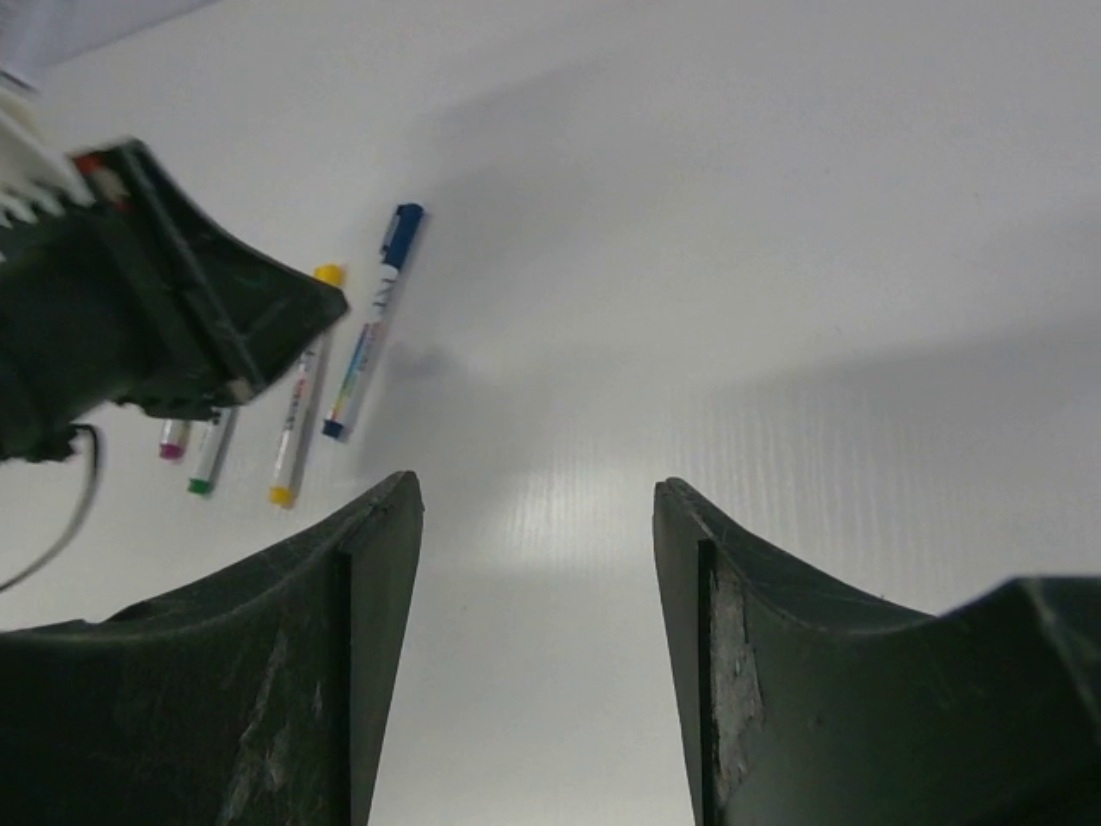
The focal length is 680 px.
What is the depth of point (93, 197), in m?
0.222
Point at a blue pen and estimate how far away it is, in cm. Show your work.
Pixel: (406, 215)
Edge pixels: (329, 437), (412, 203)
Size in pixels = √((412 - 329)² + (437 - 203)²) = 248 px
True size ≈ 14.0 cm
Distance from the camera = focal length × true size / size in pixels = 680 × 14.0 / 248 = 38.4 cm
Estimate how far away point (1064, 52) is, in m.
0.285
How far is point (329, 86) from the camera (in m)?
0.467
